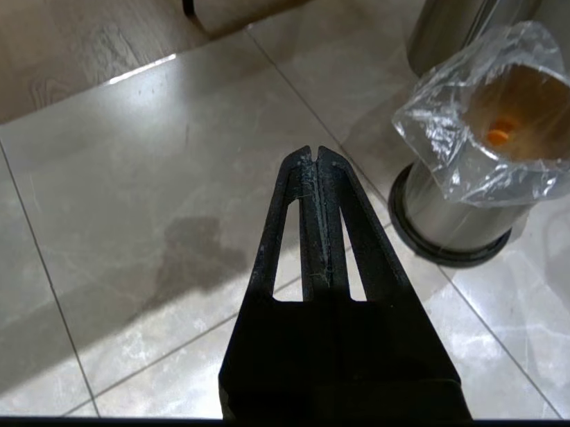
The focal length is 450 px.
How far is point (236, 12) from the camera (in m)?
1.17
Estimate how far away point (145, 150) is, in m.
0.94
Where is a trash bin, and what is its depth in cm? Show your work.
Location: (498, 122)
Endpoints: (393, 219), (568, 79)
Size in pixels = √((568 − 393)² + (219 − 79)²) = 224 px
Physical size ≈ 36.0 cm
Depth = focal length × physical size ÷ size in pixels = 450 × 36.0 ÷ 224 = 72.3 cm
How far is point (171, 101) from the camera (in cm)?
100.9
